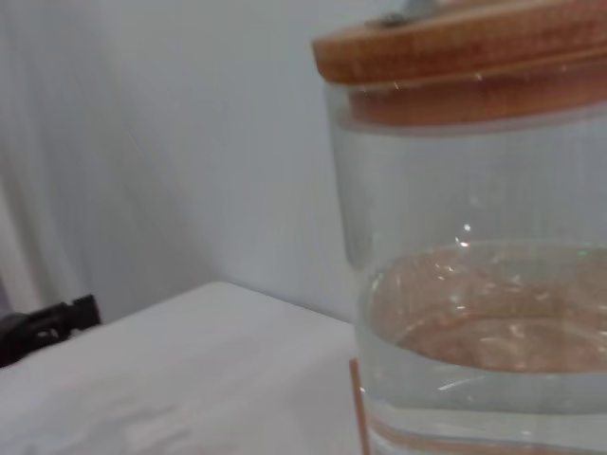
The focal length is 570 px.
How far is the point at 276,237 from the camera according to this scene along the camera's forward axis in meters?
0.736

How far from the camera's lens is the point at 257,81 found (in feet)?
2.201

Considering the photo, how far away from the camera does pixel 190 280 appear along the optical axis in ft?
3.065

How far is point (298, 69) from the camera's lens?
616mm

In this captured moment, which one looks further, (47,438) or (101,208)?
(101,208)

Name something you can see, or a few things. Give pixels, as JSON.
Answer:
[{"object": "wooden lid", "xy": [465, 48]}]

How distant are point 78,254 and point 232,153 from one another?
2.128ft

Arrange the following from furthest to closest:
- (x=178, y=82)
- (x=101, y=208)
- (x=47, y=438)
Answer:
(x=101, y=208) → (x=178, y=82) → (x=47, y=438)

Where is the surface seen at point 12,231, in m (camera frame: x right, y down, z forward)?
(-0.700, 0.007, 1.365)

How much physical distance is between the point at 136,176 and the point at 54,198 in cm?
37.7

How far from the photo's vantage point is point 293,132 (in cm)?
65.3

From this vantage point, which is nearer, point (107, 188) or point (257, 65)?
point (257, 65)

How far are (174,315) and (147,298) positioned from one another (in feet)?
1.037

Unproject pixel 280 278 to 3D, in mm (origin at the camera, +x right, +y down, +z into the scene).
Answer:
(-40, 65, 758)

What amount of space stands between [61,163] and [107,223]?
176 millimetres

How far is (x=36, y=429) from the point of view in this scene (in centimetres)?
56.4

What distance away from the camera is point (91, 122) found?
1008 mm

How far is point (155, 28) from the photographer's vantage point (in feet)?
2.579
